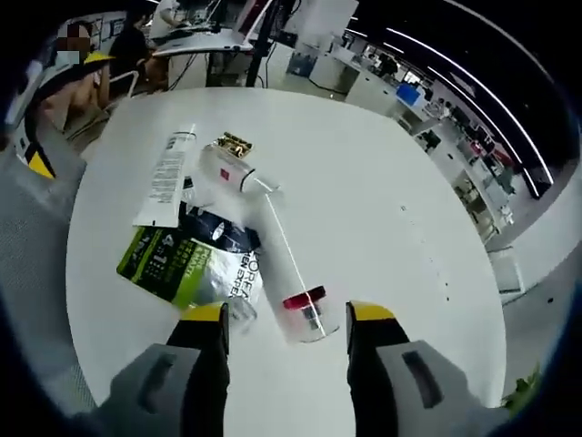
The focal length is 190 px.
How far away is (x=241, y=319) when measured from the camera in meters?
0.17

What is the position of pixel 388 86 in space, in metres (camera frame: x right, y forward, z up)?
(1.595, 2.212, 2.118)

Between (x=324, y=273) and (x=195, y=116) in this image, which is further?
(x=195, y=116)

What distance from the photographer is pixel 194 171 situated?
24.5 centimetres

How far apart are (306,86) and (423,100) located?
1962 mm

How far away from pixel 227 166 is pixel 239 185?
0.03 metres

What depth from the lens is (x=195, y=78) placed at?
1230mm

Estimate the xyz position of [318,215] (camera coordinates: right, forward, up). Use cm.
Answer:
(4.3, 27.4, 0.5)

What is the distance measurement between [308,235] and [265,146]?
181 millimetres

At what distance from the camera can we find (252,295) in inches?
7.33

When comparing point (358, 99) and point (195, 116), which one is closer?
point (195, 116)

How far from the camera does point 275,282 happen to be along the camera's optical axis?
202 mm

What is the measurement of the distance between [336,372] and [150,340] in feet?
0.67

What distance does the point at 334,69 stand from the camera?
2586mm

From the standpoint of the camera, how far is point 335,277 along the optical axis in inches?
8.99

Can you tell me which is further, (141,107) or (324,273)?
(141,107)

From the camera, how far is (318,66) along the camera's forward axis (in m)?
2.61

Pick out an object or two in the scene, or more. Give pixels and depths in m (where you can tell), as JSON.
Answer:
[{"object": "gold-capped bottle", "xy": [227, 162], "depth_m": 0.237}, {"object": "clear tube", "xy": [303, 314]}, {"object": "white tube", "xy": [165, 178], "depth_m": 0.201}]
